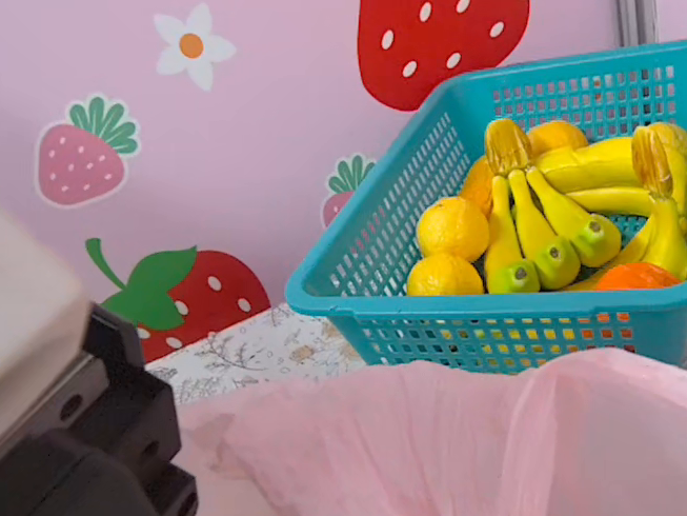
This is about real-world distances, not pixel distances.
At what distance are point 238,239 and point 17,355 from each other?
0.622 m

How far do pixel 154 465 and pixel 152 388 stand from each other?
22 mm

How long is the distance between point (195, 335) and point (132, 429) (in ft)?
1.882

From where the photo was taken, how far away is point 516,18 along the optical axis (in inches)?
27.00

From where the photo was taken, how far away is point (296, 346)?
23.61 inches

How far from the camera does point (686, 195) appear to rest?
49.8 cm

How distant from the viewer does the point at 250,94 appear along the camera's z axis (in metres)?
0.659

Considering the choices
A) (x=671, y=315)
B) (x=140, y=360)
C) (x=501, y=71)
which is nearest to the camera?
(x=140, y=360)

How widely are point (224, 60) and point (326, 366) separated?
263 millimetres

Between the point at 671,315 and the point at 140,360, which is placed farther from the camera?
the point at 671,315

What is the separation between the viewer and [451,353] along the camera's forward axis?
16.71 inches

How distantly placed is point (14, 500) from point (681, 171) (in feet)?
1.595

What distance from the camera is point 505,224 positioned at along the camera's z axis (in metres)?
0.558

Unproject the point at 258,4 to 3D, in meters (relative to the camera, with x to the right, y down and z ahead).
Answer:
(-0.064, -0.196, 0.635)

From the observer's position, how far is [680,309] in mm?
338

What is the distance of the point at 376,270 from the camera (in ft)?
1.714

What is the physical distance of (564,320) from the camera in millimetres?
366

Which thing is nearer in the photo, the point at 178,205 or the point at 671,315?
the point at 671,315

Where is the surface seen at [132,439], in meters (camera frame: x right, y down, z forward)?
(-0.047, 0.040, 0.171)

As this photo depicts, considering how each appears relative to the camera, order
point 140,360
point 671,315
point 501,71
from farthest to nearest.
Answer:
point 501,71 > point 671,315 > point 140,360

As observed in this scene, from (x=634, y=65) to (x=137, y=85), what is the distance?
422 millimetres

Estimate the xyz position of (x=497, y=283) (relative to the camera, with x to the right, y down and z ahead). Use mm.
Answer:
(103, 16, 454)
